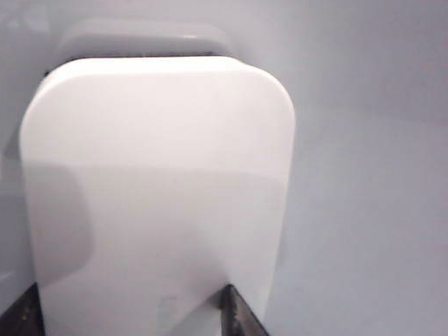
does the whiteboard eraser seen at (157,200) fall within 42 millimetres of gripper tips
yep
